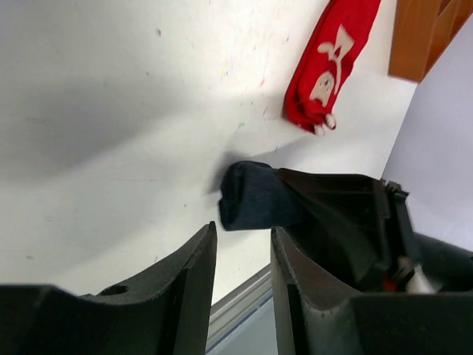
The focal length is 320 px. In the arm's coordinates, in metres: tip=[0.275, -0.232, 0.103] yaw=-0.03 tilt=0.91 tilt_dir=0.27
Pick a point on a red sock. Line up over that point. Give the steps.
Red sock: pixel (338, 40)
Going straight down, the gripper lands at: (133, 165)
Offset right in the picture ≈ 0.219 m
Offset up in the picture ≈ 0.043 m
Picture right, in the arm's axes = (cos(yaw), sin(yaw)) = (cos(-0.03), sin(-0.03)) = (1.000, -0.030)
Picture up, in the arm's axes = (-sin(yaw), cos(yaw)) = (0.030, 1.000)
Move = offset right × picture right + offset up × picture up = 0.219 × (1.000, -0.030) + 0.043 × (0.030, 1.000) = (0.220, 0.036) m
Target = tip + move = (0.275, -0.232) + (0.220, 0.036) = (0.495, -0.196) m
Distance to move = √(0.220² + 0.036²) = 0.223 m
Lined up already (within 0.02 m)? 0.223 ≥ 0.02, so no
